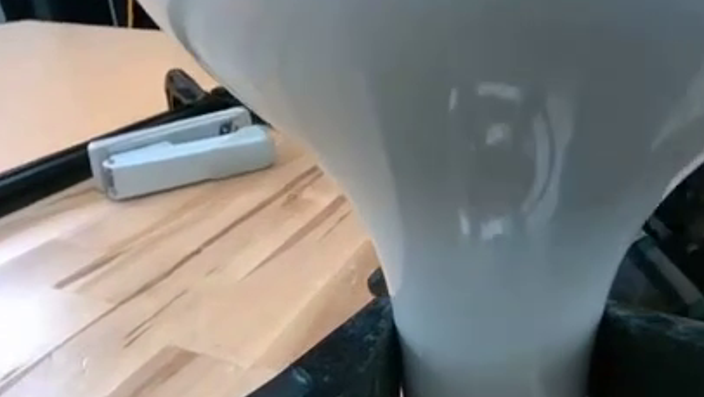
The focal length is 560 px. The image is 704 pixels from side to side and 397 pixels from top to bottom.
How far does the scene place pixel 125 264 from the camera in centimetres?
32.8

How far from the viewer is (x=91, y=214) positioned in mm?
388

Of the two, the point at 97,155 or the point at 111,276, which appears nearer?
the point at 111,276

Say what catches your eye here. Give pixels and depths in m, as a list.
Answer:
- lightbulb (493, 160): 0.061 m

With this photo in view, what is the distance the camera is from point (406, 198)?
0.228 feet

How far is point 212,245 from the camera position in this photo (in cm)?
34.3

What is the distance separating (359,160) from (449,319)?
0.03 m

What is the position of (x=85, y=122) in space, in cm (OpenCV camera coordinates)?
(-24.9, -7.2, 57.3)

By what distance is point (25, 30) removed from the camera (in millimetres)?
1077

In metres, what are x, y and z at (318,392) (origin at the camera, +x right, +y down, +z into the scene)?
(-0.004, 0.022, 0.065)

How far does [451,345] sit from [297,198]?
322 mm

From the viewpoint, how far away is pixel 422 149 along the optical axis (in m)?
0.06

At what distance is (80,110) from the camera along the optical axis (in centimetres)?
61.1

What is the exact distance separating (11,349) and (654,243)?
0.27m

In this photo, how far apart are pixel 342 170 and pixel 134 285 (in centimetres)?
26.4

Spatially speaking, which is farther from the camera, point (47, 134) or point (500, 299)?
point (47, 134)

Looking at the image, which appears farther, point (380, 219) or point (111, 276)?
point (111, 276)

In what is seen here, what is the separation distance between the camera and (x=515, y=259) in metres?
0.07
